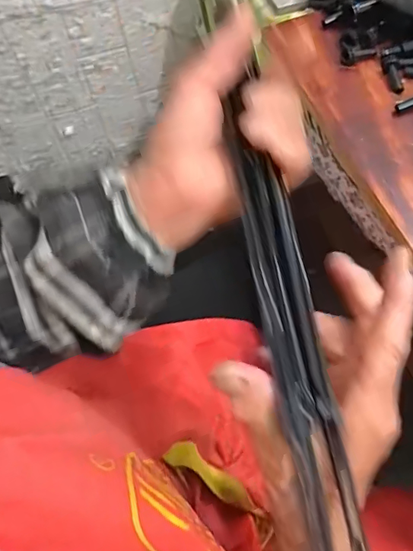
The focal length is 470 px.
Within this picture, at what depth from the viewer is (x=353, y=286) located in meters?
0.262

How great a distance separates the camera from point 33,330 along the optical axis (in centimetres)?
31.3

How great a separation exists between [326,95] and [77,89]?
18.69 inches

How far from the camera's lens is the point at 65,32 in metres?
0.673

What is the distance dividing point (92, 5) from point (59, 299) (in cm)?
53.2

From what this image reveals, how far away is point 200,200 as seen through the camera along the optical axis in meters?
0.284

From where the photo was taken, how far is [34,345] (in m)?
0.323

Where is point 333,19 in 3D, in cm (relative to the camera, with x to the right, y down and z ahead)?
(14.4, -28.4, 47.5)

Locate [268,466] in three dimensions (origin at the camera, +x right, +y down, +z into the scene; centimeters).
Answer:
(3.3, 8.9, 22.7)

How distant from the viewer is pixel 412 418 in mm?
1086

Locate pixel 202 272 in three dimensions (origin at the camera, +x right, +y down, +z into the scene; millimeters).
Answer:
(4, -8, 626)

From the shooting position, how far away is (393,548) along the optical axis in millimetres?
448

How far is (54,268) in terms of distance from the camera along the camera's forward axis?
27.8 cm

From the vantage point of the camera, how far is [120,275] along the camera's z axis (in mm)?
287
